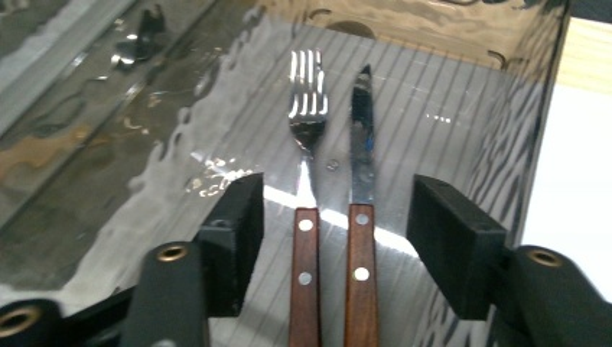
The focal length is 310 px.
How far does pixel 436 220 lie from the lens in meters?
0.085

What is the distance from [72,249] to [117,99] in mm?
80

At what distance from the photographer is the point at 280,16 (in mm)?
246

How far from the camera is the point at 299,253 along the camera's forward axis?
154 millimetres

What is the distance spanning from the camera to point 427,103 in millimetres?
206

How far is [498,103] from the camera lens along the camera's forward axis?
7.62 inches

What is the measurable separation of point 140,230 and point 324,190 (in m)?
0.110

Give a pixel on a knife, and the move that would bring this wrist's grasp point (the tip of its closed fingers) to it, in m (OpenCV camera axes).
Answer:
(361, 217), offset (0.020, 0.016, 0.050)

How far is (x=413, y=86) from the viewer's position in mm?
212

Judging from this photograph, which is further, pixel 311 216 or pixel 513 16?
pixel 513 16

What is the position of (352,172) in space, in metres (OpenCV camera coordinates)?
(0.027, 0.000, 0.180)

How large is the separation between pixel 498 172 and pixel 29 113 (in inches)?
7.87

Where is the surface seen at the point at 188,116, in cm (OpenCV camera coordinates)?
(-6.5, -3.2, 17.4)

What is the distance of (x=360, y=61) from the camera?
0.743 feet

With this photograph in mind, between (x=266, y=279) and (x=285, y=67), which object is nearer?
(x=266, y=279)

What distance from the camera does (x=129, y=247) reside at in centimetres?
17.9

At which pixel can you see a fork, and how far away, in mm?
(306, 210), 168 mm

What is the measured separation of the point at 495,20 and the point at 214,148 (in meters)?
0.199

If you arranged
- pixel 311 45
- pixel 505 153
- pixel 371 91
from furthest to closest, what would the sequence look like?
pixel 311 45, pixel 371 91, pixel 505 153
